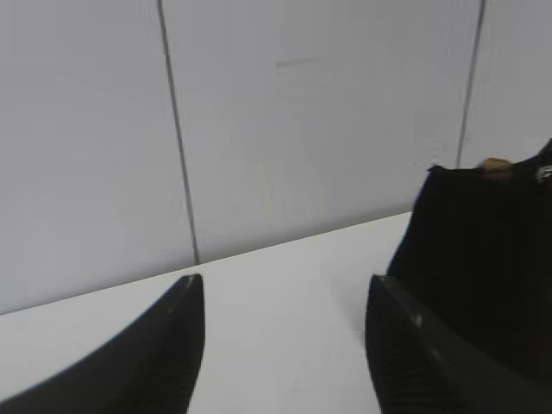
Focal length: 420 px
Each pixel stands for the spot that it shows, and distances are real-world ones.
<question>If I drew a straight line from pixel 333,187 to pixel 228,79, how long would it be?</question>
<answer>approximately 8.0 inches</answer>
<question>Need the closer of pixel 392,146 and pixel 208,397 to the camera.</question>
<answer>pixel 208,397</answer>
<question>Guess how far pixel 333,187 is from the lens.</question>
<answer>approximately 22.2 inches</answer>
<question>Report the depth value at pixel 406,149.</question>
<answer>approximately 23.2 inches</answer>
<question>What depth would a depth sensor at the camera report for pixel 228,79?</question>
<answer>approximately 17.8 inches</answer>
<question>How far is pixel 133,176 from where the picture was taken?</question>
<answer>approximately 17.9 inches</answer>
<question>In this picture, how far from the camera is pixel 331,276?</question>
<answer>approximately 18.6 inches</answer>
